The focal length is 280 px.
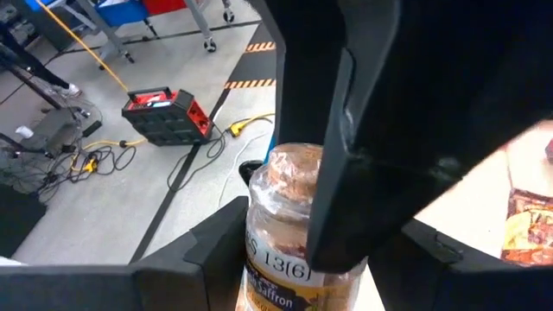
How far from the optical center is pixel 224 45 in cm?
288.8

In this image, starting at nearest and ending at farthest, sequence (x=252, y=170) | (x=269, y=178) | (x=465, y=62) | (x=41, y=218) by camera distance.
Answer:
(x=465, y=62)
(x=269, y=178)
(x=252, y=170)
(x=41, y=218)

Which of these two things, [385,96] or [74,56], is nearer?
[385,96]

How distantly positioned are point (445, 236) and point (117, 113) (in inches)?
124.26

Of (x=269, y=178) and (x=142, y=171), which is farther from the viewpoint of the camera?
(x=142, y=171)

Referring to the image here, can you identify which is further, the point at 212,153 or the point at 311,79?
the point at 212,153

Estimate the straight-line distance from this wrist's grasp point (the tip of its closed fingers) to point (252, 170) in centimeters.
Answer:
48.5

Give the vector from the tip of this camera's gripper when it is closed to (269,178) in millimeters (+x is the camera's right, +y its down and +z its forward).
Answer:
(-13, -13, -28)

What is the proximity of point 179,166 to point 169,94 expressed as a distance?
50.1cm

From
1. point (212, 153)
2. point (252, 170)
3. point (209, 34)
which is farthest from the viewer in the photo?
point (209, 34)

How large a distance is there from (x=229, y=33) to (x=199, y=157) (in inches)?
67.04

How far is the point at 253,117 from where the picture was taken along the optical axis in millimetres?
2057

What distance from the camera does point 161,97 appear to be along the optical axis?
1.857 m

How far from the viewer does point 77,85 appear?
135.49 inches

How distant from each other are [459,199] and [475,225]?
0.047 m

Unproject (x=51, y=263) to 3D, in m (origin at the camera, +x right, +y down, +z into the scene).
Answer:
(-1.489, 0.692, 1.813)

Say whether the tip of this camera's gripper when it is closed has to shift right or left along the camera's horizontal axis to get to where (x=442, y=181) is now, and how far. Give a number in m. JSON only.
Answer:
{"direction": "right", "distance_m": 0.021}

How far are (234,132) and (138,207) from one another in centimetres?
82.1

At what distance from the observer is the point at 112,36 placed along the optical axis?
3.195 metres

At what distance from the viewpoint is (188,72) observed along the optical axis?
2.778 m

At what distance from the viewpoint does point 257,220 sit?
3.20 inches

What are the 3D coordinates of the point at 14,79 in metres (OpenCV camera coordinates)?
(-3.566, -1.055, 3.739)

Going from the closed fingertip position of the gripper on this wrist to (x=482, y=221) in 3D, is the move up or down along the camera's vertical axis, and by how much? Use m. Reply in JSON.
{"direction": "down", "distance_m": 0.077}

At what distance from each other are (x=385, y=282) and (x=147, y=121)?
2.117 m

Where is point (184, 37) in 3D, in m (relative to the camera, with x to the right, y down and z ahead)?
(-1.128, -1.441, 3.327)

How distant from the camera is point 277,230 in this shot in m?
0.077

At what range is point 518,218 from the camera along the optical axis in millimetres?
404
